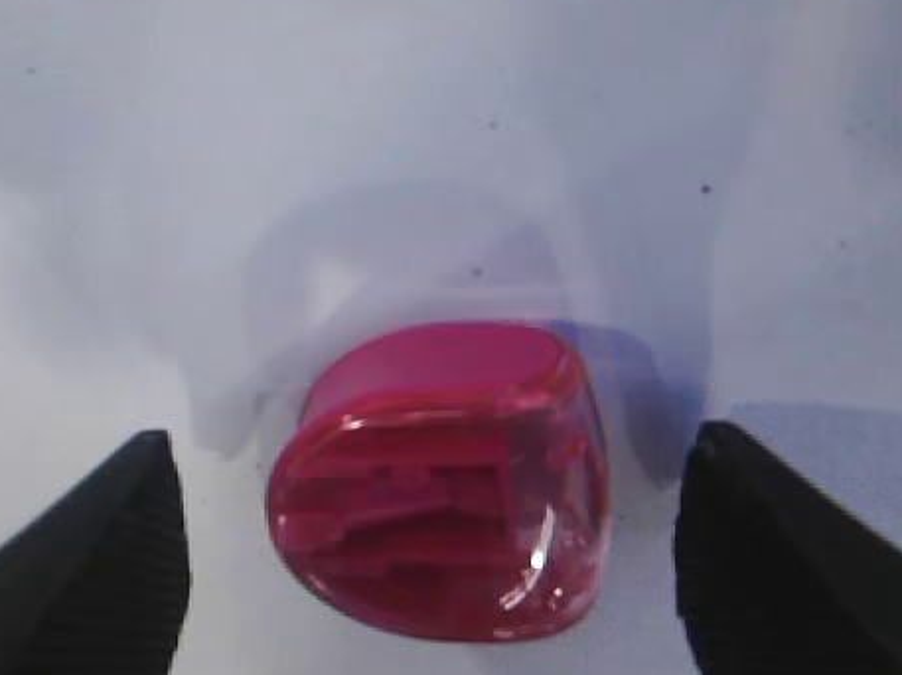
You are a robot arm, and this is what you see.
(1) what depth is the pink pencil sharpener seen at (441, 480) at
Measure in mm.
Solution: 113 mm from the camera.
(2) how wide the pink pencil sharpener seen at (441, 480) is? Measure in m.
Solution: Looks like 0.041 m.
